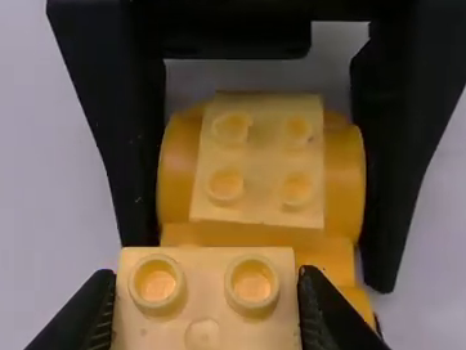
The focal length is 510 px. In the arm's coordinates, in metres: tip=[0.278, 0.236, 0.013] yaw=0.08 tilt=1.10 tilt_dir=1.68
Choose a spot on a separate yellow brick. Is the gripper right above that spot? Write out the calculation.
Separate yellow brick: pixel (202, 318)
Where the gripper would land: (204, 296)
Gap right in the image: about 0.001 m
Gap up in the image: about -0.006 m
Image right, in the arm's axes = (cos(yaw), sin(yaw)) = (cos(0.08), sin(0.08)) = (0.997, 0.080)
Image up, in the arm's axes = (-sin(yaw), cos(yaw)) = (-0.080, 0.997)
Move = gap right * image right + gap up * image up = 0.001 * (0.997, 0.080) + (-0.006) * (-0.080, 0.997) = (0.001, -0.006) m
Target = tip + move = (0.278, 0.236) + (0.001, -0.006) = (0.279, 0.230) m
Distance to move = sqrt(0.001^2 + (-0.006)^2) = 0.006 m
Lined up (within 0.02 m)? 0.006 < 0.02, so yes
